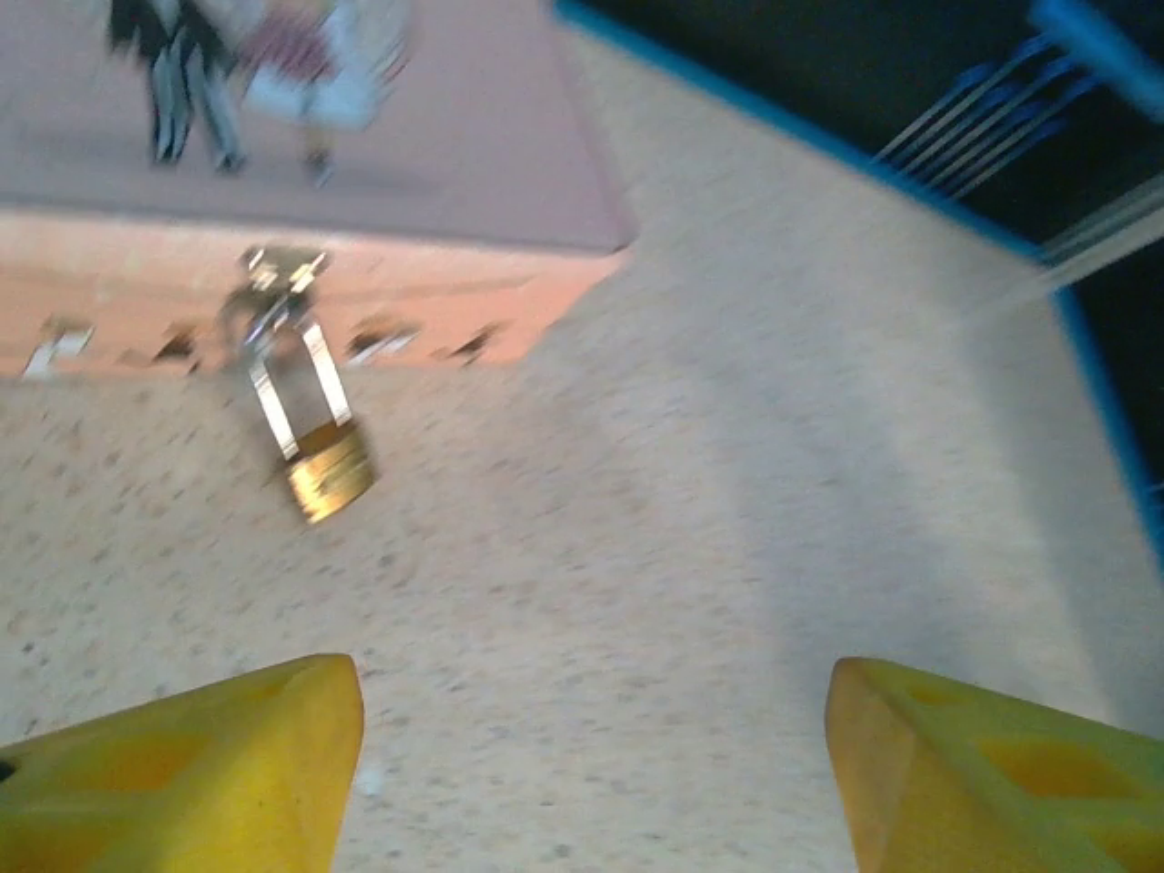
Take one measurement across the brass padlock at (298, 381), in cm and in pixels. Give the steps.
Real size ≈ 2.5 cm
Endpoints: (258, 391), (337, 373)
Apparent size = √((337 − 258)² + (391 − 373)²) = 81 px
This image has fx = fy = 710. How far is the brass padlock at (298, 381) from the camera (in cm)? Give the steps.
Distance = focal length × real size ÷ apparent size = 710 × 2.5 ÷ 81 = 21.9 cm
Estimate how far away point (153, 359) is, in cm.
22.5
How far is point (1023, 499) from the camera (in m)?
0.507
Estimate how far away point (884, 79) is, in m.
0.551
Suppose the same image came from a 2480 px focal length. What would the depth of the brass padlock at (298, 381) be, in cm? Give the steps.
Distance = focal length × real size ÷ apparent size = 2480 × 2.5 ÷ 81 = 76.5 cm
